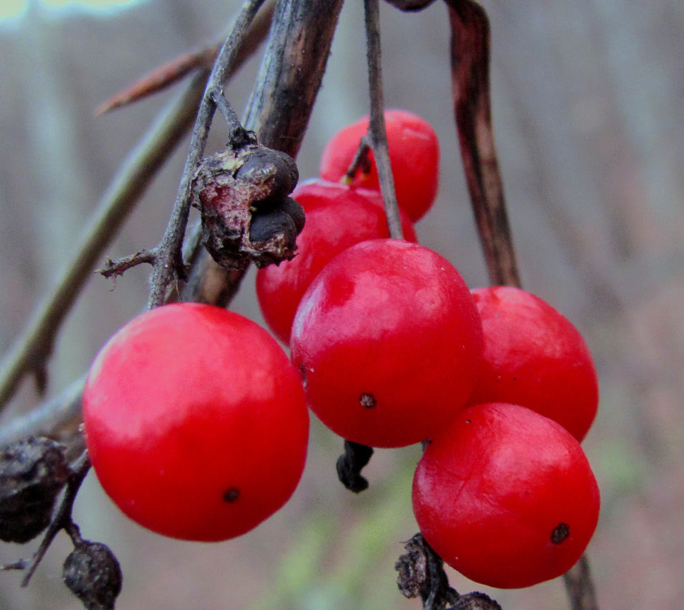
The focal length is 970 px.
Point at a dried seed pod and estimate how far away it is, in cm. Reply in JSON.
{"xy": [239, 200], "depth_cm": 3.6}
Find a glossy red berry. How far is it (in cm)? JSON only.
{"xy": [195, 421], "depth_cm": 3.4}
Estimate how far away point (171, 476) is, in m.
0.035
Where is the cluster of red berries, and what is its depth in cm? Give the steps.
Pixel: (363, 383)
Edges: (94, 365), (596, 405)
Size in pixels = √((596 − 94)² + (405 − 365)²) = 504 px
Real size ≈ 2.0 cm
Distance from the camera = focal length × real size / size in pixels = 970 × 2.0 / 504 = 3.8 cm
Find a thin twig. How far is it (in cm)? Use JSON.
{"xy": [60, 514], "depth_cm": 3.7}
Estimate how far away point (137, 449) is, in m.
0.034
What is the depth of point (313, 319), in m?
0.040
